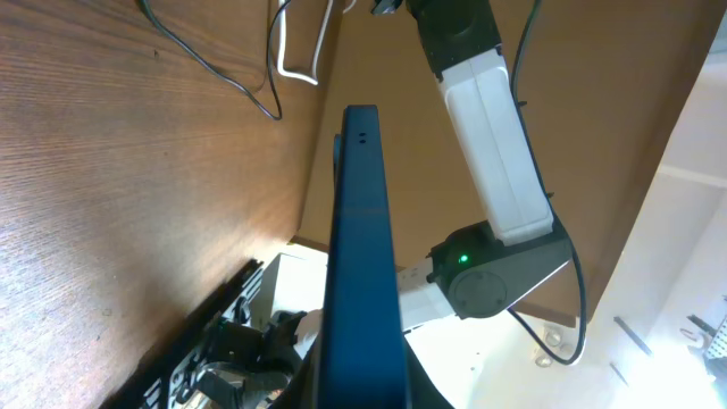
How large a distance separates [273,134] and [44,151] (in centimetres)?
39.7

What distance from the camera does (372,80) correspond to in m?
0.883

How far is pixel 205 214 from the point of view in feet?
1.445

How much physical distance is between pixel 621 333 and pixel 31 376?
10.925ft

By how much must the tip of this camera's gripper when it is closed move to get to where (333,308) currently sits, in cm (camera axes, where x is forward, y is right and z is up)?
(-1.6, -0.6, 1.2)

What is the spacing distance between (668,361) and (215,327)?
116.21 inches

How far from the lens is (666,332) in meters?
2.439

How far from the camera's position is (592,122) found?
0.831 m

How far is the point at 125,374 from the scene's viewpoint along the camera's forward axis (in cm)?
36.0

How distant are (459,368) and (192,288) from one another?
2.979 meters

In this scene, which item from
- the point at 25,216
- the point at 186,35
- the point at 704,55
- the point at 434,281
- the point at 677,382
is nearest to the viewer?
the point at 25,216

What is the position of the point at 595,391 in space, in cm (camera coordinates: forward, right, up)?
(286.1, 181.5, -145.8)

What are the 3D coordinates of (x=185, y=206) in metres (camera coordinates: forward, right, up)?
(0.392, -0.190, -0.001)

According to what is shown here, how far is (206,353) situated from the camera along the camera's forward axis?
473 millimetres

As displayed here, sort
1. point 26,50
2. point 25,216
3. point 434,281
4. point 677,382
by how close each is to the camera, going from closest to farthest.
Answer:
point 26,50
point 25,216
point 434,281
point 677,382

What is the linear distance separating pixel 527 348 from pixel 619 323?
67.1 cm

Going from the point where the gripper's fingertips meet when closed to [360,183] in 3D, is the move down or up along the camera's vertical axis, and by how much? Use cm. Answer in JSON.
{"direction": "up", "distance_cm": 4.0}

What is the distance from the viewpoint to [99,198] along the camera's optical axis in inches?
10.60

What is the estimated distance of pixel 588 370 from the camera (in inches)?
111.39

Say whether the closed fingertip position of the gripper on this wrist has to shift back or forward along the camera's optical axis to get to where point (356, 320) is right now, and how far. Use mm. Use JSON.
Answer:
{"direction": "back", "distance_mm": 18}

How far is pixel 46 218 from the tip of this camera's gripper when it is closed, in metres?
0.243

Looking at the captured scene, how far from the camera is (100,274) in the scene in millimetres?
290

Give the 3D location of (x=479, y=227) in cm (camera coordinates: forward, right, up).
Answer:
(41.6, 13.0, -2.5)

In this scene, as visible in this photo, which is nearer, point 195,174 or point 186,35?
point 186,35

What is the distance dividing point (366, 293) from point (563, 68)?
91.6cm

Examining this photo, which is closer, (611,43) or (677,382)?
(611,43)
